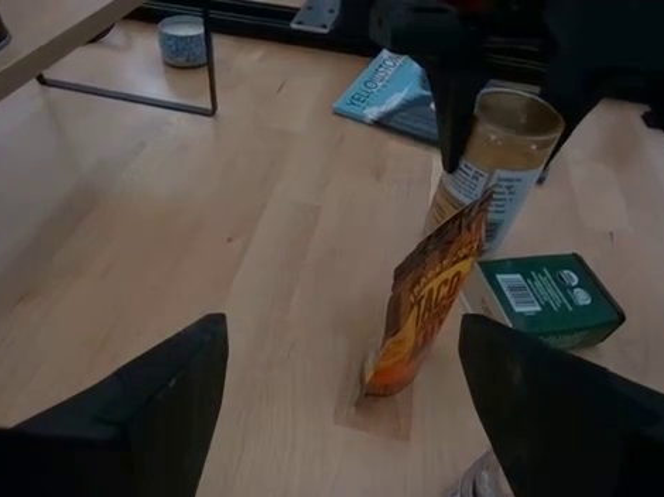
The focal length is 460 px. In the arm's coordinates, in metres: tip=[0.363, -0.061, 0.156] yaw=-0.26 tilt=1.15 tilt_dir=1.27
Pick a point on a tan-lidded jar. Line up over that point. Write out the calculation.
Tan-lidded jar: pixel (502, 156)
Spot straight below the gripper: below the image
Gap right in the image ~ 0.112 m
Gap up in the image ~ 0.174 m
Image right, in the arm's axes = (cos(yaw), sin(yaw)) = (cos(-0.26), sin(-0.26)) = (0.966, -0.257)
Image up, in the arm's axes = (-sin(yaw), cos(yaw)) = (0.257, 0.966)
Move = gap right * image right + gap up * image up = 0.112 * (0.966, -0.257) + 0.174 * (0.257, 0.966) = (0.153, 0.139) m
New position = tip + move = (0.363, -0.061) + (0.153, 0.139) = (0.516, 0.078) m
Distance to move = sqrt(0.153**2 + 0.139**2) = 0.207 m
Lined up before moving (within 0.02 m)? 0.207 >= 0.02, so no
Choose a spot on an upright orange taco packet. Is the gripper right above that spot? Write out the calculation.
Upright orange taco packet: pixel (425, 305)
Spot straight below the gripper: below the image
Gap right in the image ~ 0.053 m
Gap up in the image ~ 0.073 m
Image right, in the arm's axes = (cos(yaw), sin(yaw)) = (cos(-0.26), sin(-0.26)) = (0.966, -0.257)
Image up, in the arm's axes = (-sin(yaw), cos(yaw)) = (0.257, 0.966)
Move = gap right * image right + gap up * image up = 0.053 * (0.966, -0.257) + 0.073 * (0.257, 0.966) = (0.070, 0.057) m
New position = tip + move = (0.363, -0.061) + (0.070, 0.057) = (0.433, -0.004) m
Distance to move = sqrt(0.070**2 + 0.057**2) = 0.090 m
Lined up (within 0.02 m)? 0.090 >= 0.02, so no
